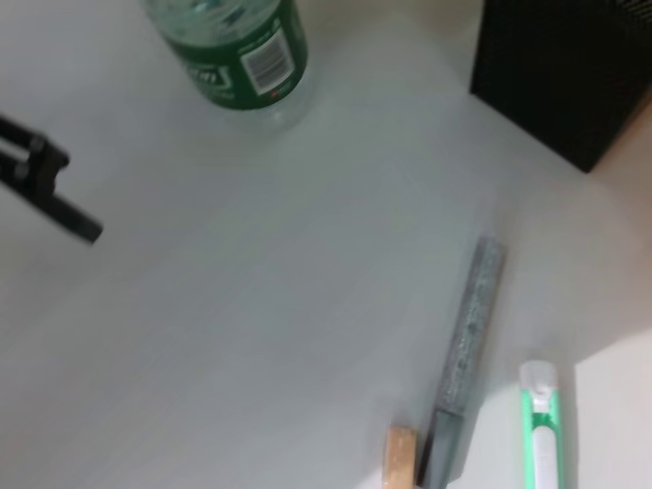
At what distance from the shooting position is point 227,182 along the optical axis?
31.4 centimetres

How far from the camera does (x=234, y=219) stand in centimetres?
30.8

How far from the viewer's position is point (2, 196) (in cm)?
32.6

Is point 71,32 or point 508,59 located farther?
point 71,32

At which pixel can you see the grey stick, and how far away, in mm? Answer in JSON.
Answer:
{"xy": [464, 357], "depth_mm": 267}

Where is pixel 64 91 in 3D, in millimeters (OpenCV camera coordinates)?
(-147, -85, 341)

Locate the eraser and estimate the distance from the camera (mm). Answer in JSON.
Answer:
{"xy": [399, 459], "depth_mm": 256}

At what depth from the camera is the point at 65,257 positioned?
31.2cm

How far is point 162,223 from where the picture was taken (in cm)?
31.1

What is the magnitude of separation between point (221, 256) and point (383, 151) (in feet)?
0.315

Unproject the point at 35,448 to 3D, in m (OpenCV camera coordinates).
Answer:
(-0.137, 0.093, 0.286)

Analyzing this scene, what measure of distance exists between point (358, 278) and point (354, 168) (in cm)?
5.7

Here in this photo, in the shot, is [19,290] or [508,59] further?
[19,290]

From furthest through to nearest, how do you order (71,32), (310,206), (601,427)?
(71,32) → (310,206) → (601,427)

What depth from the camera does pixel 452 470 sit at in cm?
26.4

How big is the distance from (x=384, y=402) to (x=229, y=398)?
7.0cm

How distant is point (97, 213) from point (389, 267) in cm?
15.2

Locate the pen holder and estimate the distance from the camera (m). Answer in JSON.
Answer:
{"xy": [571, 71], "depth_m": 0.243}

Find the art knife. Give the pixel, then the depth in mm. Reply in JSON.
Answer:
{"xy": [540, 429], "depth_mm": 252}

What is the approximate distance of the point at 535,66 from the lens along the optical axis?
0.256m

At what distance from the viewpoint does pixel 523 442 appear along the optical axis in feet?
0.866
